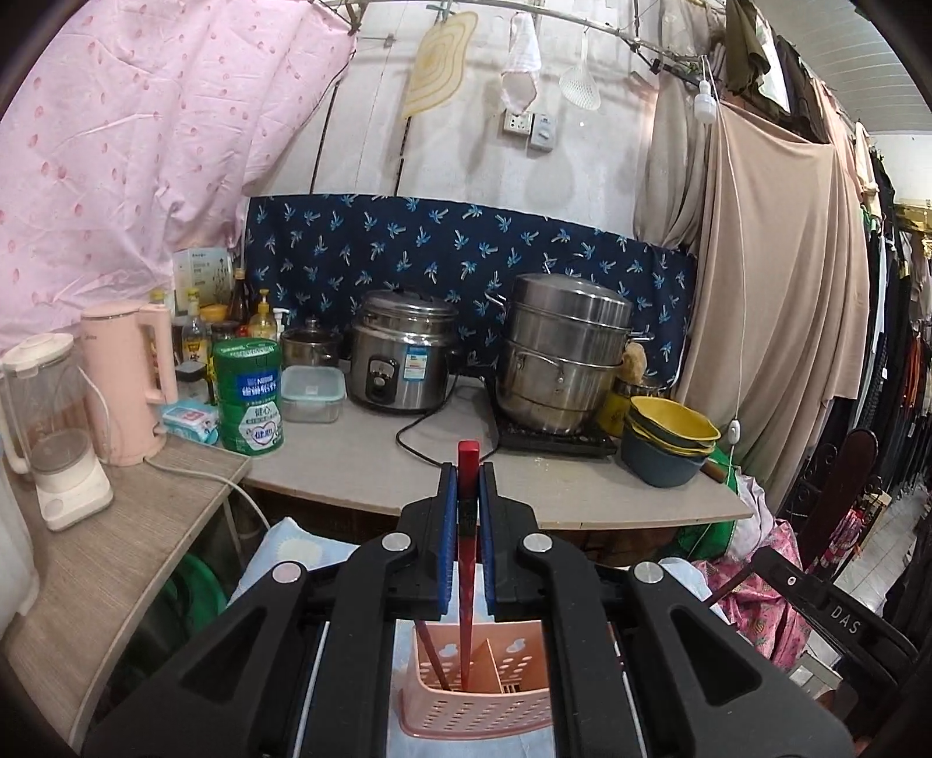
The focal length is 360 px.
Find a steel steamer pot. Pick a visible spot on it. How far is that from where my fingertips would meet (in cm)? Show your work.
Where the fingertips would meet: at (466, 472), depth ≈ 13.1 cm
Steel steamer pot: at (568, 330), depth ≈ 67.3 cm
Ahead = object depth − fingertip depth = 67.3 − 13.1 = 54.2 cm
Right of the fingertips ≈ 19.6 cm
Down from the fingertips ≈ -12.8 cm
Straight-line distance = √(ahead² + right² + down²) = √(54.2² + 19.6² + (-12.8)²) = 59.0 cm
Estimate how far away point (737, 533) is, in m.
0.688
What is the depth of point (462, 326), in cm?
104.2
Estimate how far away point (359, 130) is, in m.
0.911
